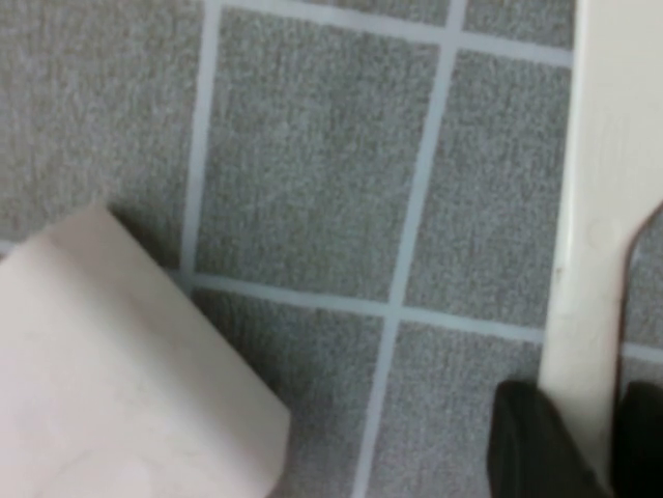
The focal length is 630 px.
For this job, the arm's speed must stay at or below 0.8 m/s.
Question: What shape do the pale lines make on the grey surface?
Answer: The lines cross to make a grid of roughly square shapes.

Question: Find the distance between the spot @ (x=610, y=208) and the surface at (x=246, y=374). Report lengths in centimetres.
Answer: 6.8

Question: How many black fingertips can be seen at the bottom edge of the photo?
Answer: There are two black fingertips.

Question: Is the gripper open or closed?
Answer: The gripper looks closed on the narrow part of a long white item.

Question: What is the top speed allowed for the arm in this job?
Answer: 0.8 m/s

Question: How far back from the lens is the surface at (x=279, y=288)? Report lengths in centimetres.
Answer: 11.4

Question: am i right that the surface at (x=40, y=298) is further from camera than the spot @ (x=610, y=208)
(yes/no)
Answer: no

Question: Depth of the surface at (x=38, y=386) from the viewer? Report lengths in centimetres.
Answer: 9.0

